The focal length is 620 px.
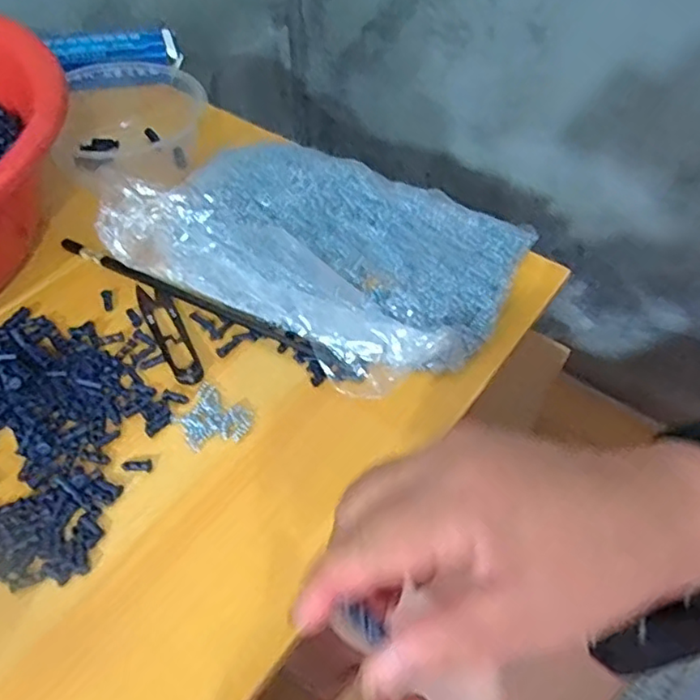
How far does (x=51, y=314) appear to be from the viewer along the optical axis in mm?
407

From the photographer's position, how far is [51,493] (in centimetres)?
32.7

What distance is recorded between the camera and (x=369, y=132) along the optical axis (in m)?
0.896

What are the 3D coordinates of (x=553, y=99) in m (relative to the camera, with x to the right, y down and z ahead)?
(0.236, -0.290, 0.714)

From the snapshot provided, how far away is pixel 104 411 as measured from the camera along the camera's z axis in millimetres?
362

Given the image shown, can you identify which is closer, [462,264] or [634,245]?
[462,264]

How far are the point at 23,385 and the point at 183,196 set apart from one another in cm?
15.7

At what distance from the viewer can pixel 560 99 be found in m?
0.711

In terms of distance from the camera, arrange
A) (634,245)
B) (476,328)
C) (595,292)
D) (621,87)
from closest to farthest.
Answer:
(476,328) < (621,87) < (634,245) < (595,292)

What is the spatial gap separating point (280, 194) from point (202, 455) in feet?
0.659

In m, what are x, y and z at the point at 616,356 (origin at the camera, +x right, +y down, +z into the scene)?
(0.383, 0.010, 0.887)

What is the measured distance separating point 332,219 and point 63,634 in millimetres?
304

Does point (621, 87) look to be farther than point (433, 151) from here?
No

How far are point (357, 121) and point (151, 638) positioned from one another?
771mm

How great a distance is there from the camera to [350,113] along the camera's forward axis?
0.893m

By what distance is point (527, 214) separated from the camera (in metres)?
0.824

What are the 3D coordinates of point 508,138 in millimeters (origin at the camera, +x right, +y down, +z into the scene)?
(199, -266, 777)

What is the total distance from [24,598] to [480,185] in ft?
2.393

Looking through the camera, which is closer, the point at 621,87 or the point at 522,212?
the point at 621,87

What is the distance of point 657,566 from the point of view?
0.630 ft

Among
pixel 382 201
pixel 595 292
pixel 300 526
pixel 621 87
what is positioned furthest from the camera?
pixel 595 292

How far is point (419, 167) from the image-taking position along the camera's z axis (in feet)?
2.886

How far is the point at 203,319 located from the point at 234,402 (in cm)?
7.0
